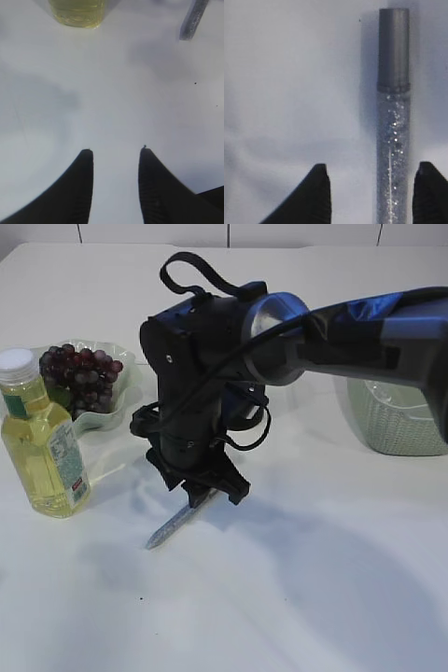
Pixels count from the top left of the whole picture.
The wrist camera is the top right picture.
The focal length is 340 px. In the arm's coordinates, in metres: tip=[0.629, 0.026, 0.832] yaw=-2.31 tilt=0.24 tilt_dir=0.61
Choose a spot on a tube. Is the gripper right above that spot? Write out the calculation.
Tube: pixel (391, 156)
Where the gripper would land: (380, 144)
Gap right in the image ≈ 0.005 m
Gap up in the image ≈ -0.005 m
Image right, in the arm's axes = (cos(yaw), sin(yaw)) = (cos(-2.31), sin(-2.31)) = (-0.674, -0.739)
Image up, in the arm's axes = (-sin(yaw), cos(yaw)) = (0.739, -0.674)
Move = gap right × image right + gap up × image up = 0.005 × (-0.674, -0.739) + (-0.005) × (0.739, -0.674) = (-0.007, 0.000) m
New position = tip + move = (0.629, 0.026) + (-0.007, 0.000) = (0.622, 0.026) m
Length of the move = √((-0.007)² + 0.000²) = 0.007 m
Lined up (within 0.02 m)? 0.007 < 0.02, so yes
